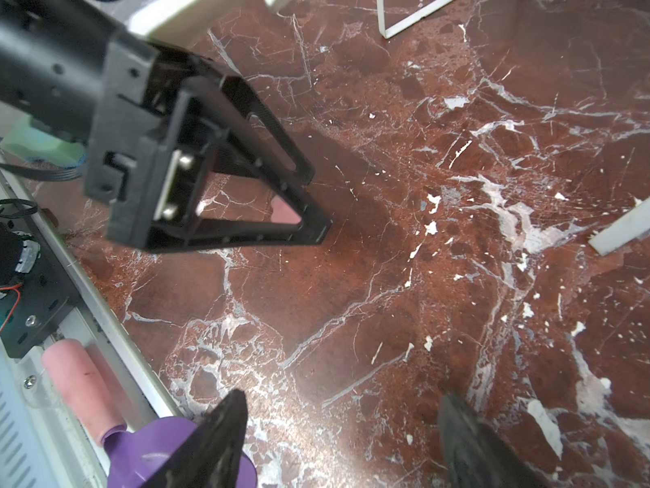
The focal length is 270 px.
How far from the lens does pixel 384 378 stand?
0.183 meters

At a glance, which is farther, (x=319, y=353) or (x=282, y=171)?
(x=319, y=353)

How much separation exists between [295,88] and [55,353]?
320 millimetres

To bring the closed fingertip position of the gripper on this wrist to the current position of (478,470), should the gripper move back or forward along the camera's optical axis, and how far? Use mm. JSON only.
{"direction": "back", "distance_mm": 28}

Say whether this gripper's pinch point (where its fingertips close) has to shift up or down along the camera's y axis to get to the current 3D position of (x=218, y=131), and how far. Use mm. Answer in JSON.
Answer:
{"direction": "up", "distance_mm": 90}

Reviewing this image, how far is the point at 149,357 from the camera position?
0.238 meters

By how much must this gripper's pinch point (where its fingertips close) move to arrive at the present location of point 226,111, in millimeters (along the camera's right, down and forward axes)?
(-39, -96, 8)

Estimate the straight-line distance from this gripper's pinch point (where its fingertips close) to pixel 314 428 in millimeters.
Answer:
111

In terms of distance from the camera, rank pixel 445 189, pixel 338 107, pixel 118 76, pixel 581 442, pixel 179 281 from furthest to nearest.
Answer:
pixel 338 107, pixel 179 281, pixel 445 189, pixel 581 442, pixel 118 76

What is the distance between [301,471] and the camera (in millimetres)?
177

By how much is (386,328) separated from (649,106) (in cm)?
26.3

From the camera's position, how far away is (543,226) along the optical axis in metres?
0.191

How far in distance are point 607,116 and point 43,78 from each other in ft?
1.166

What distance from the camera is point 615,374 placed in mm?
151

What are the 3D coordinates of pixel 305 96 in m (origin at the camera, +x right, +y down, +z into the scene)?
(-0.021, -0.153, 0.307)

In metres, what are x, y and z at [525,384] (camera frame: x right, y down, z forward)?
(0.123, 0.081, 0.161)

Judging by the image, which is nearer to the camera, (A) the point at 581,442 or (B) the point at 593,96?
(A) the point at 581,442

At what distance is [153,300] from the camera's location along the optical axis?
0.849ft

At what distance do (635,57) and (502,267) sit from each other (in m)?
0.216

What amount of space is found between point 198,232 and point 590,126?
0.293m

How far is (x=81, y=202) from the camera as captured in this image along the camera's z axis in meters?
0.338

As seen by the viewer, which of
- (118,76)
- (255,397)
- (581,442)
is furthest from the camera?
(255,397)

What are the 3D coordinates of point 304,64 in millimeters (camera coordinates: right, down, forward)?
(-24, -198, 328)

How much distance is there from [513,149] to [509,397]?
176mm

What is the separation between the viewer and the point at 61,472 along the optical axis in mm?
217

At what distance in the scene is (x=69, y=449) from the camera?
0.222 m

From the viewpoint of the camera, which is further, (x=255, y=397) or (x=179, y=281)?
(x=179, y=281)
